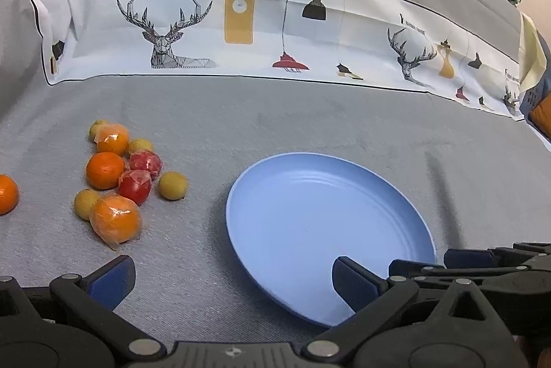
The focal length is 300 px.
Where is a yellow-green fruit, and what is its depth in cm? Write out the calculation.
Position in the image: (173, 184)
Endpoints: (158, 182), (187, 189)
Apparent span = sqrt((187 - 158)^2 + (189 - 182)^2) = 30 px
Actual span: about 2.8 cm
Distance = focal length * actual span / apparent span = 300 * 2.8 / 30 = 28.0 cm
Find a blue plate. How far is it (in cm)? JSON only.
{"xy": [297, 210], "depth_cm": 28.8}
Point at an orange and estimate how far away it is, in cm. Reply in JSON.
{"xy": [1, 190], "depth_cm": 21.7}
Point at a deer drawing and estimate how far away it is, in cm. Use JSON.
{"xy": [164, 57], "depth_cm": 53.5}
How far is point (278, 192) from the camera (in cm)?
29.9
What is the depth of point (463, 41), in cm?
65.7
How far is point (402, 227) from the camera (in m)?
0.280
